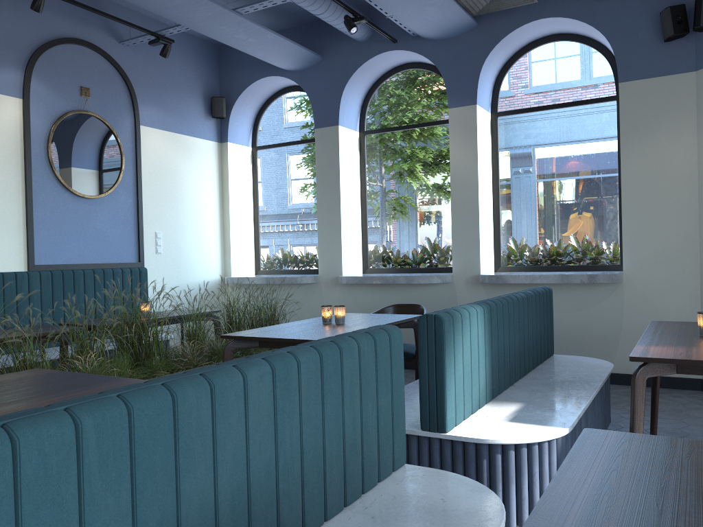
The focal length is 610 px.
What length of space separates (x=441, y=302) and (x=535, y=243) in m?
1.14

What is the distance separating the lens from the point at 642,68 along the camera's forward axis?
17.4ft

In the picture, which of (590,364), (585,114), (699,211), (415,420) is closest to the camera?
(415,420)

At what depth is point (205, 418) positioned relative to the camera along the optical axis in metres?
1.30

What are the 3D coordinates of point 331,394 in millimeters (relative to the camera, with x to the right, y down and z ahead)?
(-56, 374, 1741)

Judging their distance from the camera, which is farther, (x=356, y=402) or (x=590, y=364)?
(x=590, y=364)

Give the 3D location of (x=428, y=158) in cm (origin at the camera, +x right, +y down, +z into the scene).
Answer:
(86, -118, 682)

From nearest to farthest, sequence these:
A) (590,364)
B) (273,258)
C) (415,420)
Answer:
(415,420)
(590,364)
(273,258)

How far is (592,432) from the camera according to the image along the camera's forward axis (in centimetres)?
148

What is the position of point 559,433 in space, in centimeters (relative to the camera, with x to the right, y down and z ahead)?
(86, 70, 252)

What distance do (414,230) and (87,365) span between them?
4.19 metres

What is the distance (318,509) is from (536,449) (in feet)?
3.88

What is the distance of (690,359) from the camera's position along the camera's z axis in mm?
2433

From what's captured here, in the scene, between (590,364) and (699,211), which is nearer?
(590,364)

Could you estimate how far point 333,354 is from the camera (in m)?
1.76

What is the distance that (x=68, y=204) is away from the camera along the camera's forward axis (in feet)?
19.0

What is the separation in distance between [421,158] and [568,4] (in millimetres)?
2120

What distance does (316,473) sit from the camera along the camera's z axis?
65.5 inches

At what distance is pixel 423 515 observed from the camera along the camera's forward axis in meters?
1.75

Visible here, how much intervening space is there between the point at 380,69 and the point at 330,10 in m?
1.21

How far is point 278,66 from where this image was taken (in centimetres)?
705

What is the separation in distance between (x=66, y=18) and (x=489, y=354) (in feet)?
17.0

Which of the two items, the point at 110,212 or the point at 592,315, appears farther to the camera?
the point at 110,212
